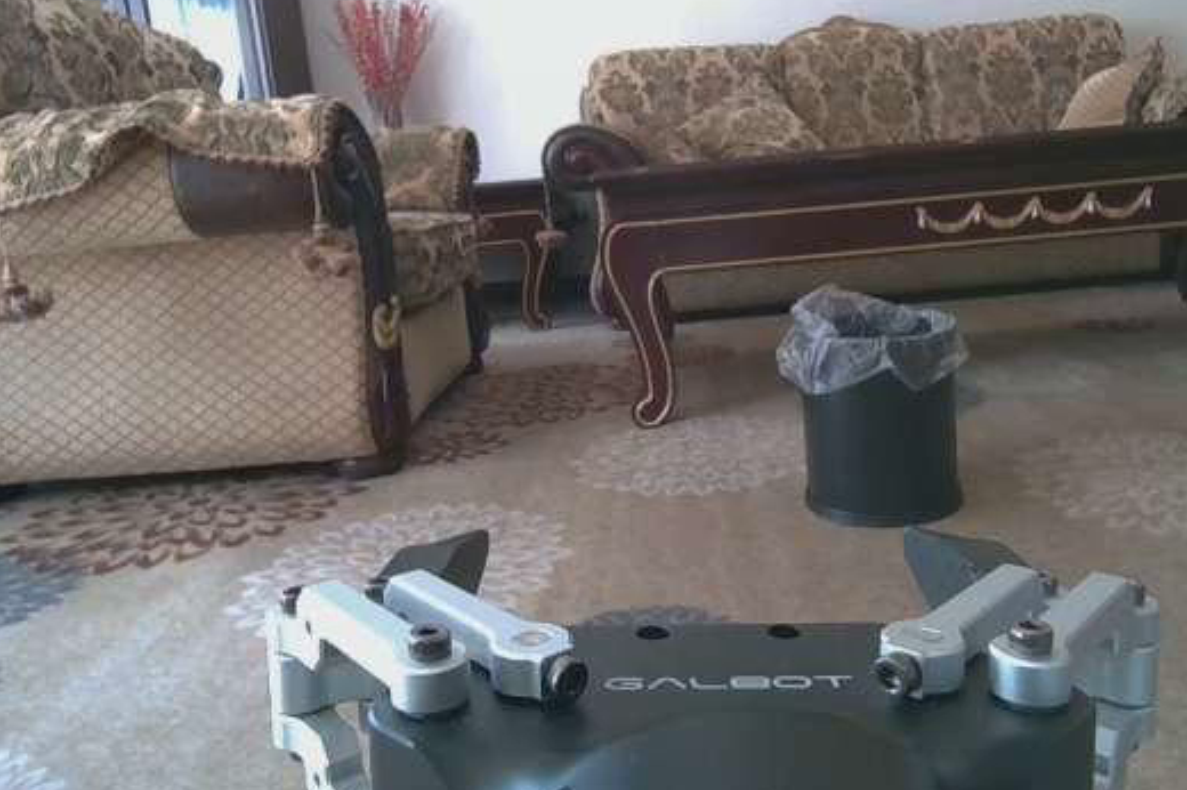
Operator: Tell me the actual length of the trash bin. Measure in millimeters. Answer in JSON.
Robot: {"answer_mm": 333}
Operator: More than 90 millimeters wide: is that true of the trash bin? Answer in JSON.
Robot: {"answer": true}
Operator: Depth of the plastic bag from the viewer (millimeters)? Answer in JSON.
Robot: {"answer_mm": 1222}
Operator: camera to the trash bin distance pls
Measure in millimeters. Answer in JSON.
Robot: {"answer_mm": 1176}
